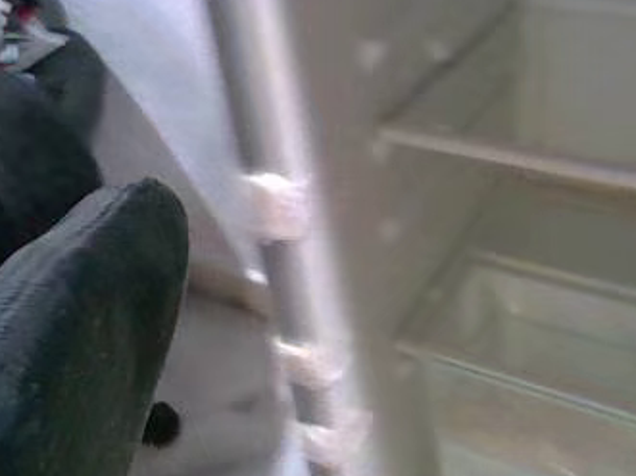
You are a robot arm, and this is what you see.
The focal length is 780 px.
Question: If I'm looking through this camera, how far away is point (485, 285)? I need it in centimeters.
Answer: 67.3 cm

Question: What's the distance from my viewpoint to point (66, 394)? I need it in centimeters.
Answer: 6.9 cm

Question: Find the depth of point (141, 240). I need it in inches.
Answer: 3.5 in

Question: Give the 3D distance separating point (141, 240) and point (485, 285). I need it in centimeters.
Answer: 61.0 cm

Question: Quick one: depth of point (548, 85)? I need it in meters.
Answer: 0.662 m

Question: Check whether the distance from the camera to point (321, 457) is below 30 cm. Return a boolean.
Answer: false

